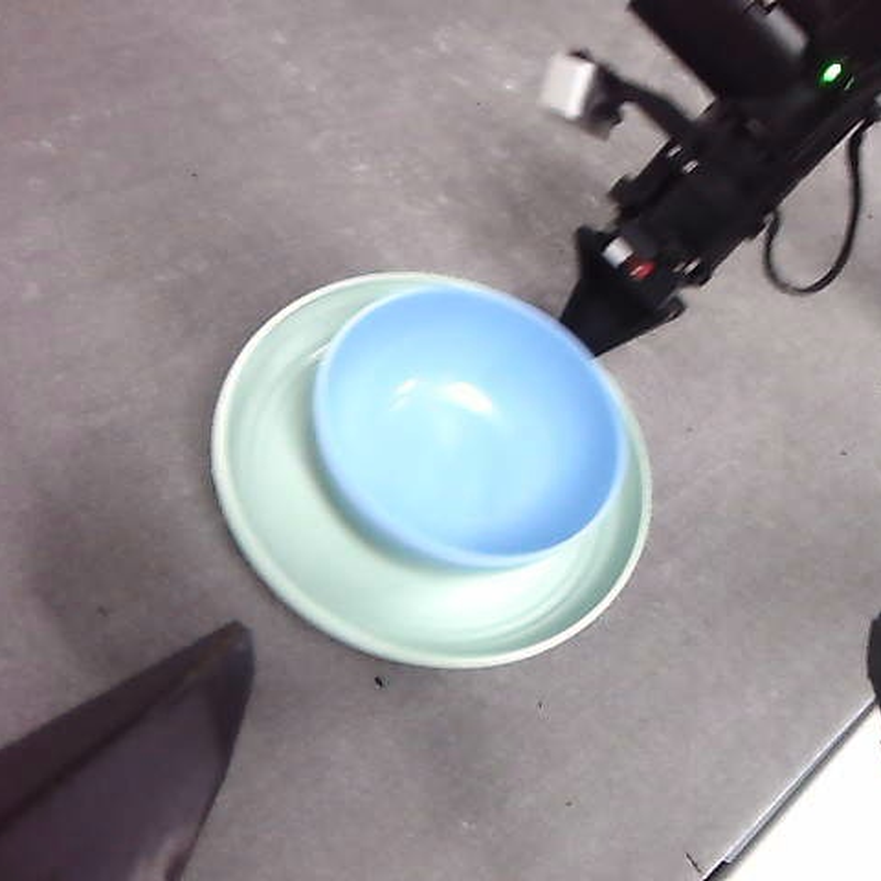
[request] In this photo, would you say the green plate at pixel <393, 606> is down or up from the blue bowl at pixel <470, 430>?
[reply] Down
[request] Is the blue bowl at pixel <470, 430> more than 10 centimeters wide? Return a boolean.
[reply] True
